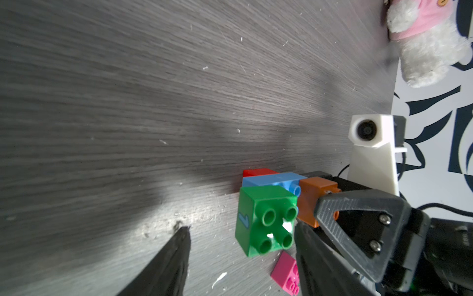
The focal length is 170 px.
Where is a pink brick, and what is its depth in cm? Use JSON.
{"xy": [284, 274], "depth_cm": 18.8}
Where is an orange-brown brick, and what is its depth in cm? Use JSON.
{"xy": [322, 187], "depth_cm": 13.0}
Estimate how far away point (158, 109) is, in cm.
10.1
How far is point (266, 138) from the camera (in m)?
0.164
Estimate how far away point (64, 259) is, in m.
0.082
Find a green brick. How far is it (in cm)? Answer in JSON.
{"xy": [266, 204], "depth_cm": 9.3}
